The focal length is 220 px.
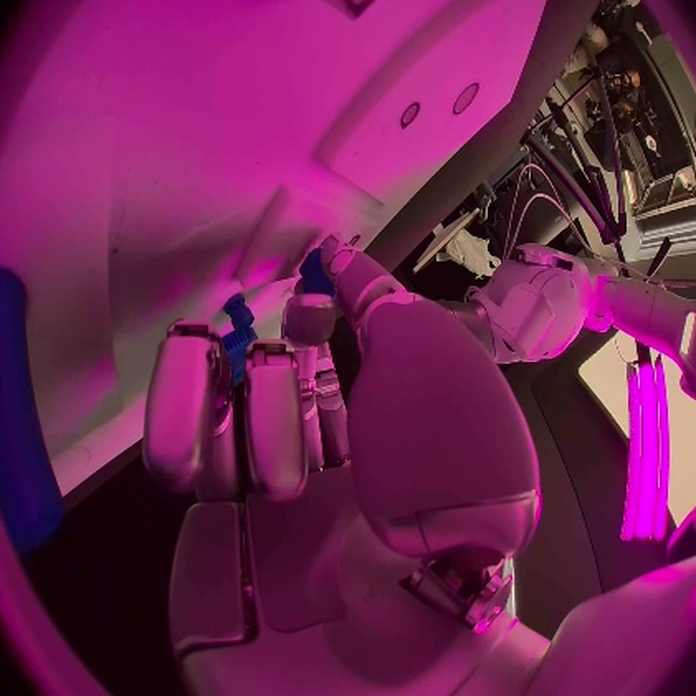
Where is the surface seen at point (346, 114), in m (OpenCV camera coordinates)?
(-0.002, -0.075, 0.071)

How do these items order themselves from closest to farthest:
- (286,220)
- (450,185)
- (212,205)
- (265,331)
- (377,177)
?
(212,205)
(286,220)
(377,177)
(265,331)
(450,185)

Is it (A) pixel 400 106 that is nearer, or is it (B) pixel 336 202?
(A) pixel 400 106

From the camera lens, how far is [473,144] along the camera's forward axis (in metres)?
0.192

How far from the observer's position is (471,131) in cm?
14.2

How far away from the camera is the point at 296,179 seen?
85 mm

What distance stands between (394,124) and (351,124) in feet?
0.082

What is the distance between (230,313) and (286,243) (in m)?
0.050

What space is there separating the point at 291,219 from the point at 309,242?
1.18 inches

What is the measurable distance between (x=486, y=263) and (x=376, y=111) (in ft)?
5.499

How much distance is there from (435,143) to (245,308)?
15.6 centimetres

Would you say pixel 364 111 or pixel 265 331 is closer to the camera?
pixel 364 111

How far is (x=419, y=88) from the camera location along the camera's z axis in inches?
2.67

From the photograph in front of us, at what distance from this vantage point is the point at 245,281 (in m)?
0.108

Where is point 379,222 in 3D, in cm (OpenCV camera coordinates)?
(2.8, -9.1, 18.8)

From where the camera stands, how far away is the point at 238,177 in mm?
64

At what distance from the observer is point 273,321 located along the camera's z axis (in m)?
0.211

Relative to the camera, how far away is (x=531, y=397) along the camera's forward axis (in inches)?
73.11

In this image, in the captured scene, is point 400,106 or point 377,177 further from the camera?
point 377,177

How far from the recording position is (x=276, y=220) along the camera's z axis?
0.090m

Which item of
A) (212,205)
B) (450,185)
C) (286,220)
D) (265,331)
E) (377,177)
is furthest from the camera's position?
(450,185)

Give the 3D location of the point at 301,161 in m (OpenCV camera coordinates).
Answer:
(-0.020, -0.062, 0.079)
